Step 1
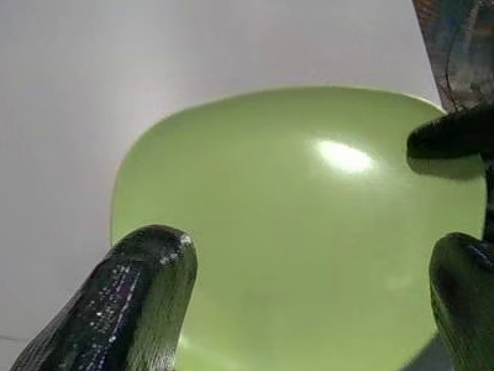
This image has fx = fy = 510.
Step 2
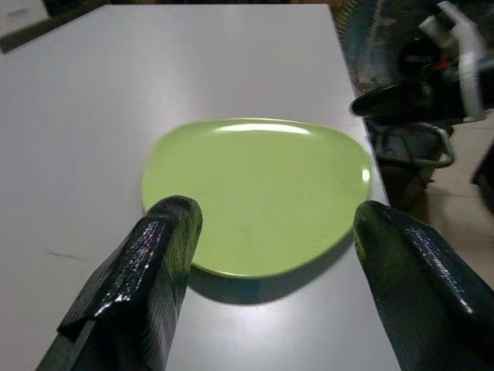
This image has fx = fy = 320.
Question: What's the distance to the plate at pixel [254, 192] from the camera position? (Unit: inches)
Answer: 11.8 inches

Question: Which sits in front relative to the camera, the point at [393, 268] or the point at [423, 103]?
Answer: the point at [393, 268]

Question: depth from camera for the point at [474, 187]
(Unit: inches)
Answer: 42.3 inches

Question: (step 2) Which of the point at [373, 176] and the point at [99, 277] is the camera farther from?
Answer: the point at [373, 176]

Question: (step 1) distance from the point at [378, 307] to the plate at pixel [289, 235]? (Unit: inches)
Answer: 2.6 inches

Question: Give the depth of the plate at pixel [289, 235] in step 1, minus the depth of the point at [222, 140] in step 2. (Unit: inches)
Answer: -2.9 inches

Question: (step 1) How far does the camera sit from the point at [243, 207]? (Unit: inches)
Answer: 12.0 inches

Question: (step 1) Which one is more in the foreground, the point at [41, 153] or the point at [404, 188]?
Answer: the point at [404, 188]

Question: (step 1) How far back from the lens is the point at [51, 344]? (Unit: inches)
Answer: 2.5 inches

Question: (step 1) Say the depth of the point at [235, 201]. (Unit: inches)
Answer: 12.1 inches

